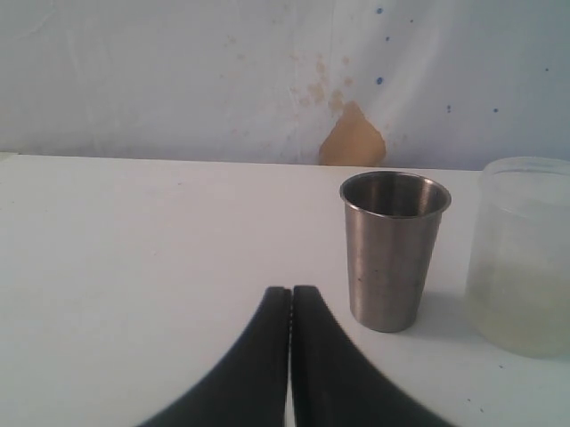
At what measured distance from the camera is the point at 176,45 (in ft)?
2.305

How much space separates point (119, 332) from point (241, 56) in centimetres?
46.9

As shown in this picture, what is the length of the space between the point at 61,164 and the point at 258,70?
14.61 inches

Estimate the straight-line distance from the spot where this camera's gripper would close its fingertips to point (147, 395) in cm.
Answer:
26.1

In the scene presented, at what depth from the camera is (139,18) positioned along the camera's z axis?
0.689 m

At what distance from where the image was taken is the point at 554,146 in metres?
0.721

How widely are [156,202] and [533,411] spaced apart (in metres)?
0.489

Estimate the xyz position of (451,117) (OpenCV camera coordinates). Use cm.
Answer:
(27.3, -12.3, 71.5)

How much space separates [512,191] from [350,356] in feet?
1.029

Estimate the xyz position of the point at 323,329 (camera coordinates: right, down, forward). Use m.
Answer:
(0.008, 0.028, 0.090)

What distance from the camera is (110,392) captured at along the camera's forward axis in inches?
13.05

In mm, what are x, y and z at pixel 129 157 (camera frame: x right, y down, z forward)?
(-280, -67, 802)

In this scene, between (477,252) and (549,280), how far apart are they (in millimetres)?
57

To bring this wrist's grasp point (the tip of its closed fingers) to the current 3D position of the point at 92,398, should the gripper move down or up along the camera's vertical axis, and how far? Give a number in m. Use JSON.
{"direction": "down", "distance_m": 0.119}

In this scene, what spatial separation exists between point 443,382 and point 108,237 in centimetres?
39.7

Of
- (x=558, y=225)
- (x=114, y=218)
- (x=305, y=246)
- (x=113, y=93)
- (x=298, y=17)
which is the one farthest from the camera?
(x=113, y=93)

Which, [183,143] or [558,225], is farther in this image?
[183,143]

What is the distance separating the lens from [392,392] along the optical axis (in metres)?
0.070

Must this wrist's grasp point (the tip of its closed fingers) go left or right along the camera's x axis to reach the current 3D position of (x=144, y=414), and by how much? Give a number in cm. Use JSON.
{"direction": "left", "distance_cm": 10.0}

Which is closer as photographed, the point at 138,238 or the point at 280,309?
the point at 280,309

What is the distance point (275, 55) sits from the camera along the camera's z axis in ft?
2.283

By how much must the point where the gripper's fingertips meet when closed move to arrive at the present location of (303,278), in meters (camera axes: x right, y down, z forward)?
(0.019, 0.057, 0.336)

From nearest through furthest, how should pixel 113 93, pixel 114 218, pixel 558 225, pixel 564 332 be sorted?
1. pixel 558 225
2. pixel 564 332
3. pixel 114 218
4. pixel 113 93

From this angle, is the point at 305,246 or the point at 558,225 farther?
the point at 305,246

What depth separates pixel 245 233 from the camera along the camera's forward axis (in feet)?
1.766

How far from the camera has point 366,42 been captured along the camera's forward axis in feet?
2.217

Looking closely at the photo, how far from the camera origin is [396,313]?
14.80 inches
